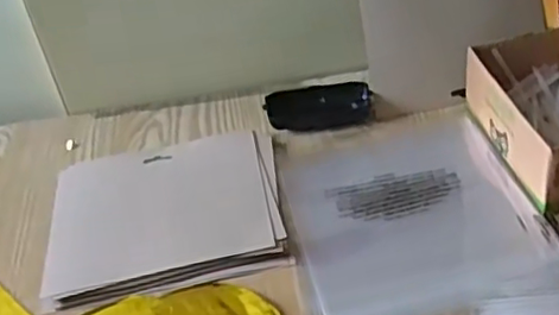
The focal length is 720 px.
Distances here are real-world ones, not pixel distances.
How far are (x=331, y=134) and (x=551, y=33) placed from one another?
0.832 feet

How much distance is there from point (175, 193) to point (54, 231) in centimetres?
11.3

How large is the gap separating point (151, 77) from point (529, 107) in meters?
0.415

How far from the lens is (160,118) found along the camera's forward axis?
32.32 inches

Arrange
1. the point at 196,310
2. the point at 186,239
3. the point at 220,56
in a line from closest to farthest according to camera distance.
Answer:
1. the point at 196,310
2. the point at 186,239
3. the point at 220,56

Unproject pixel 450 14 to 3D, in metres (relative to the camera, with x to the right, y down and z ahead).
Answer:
(0.179, -0.149, 0.735)

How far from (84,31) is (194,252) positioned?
28.6cm

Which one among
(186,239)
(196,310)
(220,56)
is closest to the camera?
(196,310)

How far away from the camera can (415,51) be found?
744mm

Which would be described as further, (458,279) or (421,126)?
(421,126)

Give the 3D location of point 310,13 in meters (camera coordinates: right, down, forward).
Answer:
(0.036, -0.167, 0.830)

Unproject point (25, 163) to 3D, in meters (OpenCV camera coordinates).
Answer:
(-0.269, 0.006, 0.793)

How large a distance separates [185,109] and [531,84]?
1.252ft

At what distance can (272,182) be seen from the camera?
2.250 ft

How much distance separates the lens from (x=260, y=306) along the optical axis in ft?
1.868

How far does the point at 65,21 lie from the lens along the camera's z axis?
0.770 metres

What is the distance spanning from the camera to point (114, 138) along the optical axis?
80.0 cm

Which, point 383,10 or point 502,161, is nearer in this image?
point 502,161

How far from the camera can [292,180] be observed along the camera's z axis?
69.8 cm

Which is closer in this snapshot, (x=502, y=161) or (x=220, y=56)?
(x=502, y=161)

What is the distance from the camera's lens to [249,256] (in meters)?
0.618

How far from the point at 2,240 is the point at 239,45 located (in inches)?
12.69

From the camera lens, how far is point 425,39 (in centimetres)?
74.0
